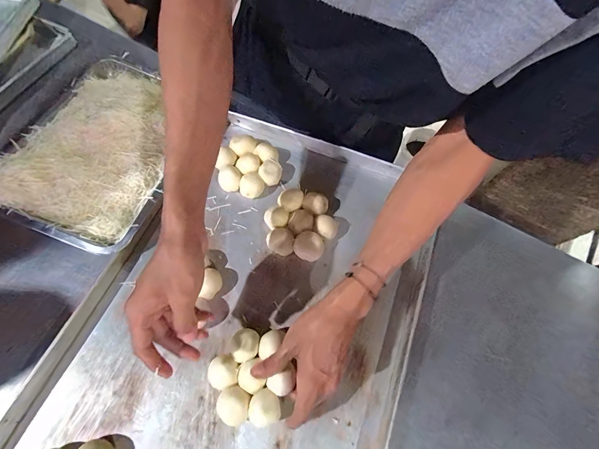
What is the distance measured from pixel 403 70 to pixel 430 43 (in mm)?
37

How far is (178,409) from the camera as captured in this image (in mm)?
391

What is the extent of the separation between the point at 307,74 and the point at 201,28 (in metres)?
0.152

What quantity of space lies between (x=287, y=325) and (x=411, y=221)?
22.9 cm

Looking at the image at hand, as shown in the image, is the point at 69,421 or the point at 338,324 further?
the point at 69,421

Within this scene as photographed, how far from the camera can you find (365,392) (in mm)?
406

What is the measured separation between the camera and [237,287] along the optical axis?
457mm

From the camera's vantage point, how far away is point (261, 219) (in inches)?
19.71

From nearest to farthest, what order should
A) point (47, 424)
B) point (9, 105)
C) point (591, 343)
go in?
point (47, 424)
point (591, 343)
point (9, 105)

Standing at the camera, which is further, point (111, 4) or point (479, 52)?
point (111, 4)

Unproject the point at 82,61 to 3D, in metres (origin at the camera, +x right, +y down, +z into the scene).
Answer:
(-0.485, -0.364, 0.665)

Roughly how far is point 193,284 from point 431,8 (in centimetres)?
32.0

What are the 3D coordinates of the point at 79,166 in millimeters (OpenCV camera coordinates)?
(-340, -90, 460)

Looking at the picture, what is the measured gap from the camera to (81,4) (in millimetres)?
2037

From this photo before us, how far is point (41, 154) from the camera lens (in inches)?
17.97

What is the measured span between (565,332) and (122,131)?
76.9 centimetres

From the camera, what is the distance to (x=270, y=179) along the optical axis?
50.2 cm

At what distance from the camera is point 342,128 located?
0.479 m

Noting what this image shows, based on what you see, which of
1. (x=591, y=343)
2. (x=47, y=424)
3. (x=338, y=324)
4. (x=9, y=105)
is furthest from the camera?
(x=9, y=105)

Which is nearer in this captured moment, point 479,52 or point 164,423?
point 479,52

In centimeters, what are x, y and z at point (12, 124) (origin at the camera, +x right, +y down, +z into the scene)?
(-55.6, -19.4, 57.6)

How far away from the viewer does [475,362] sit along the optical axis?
44.6 centimetres

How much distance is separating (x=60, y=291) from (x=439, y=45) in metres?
0.565
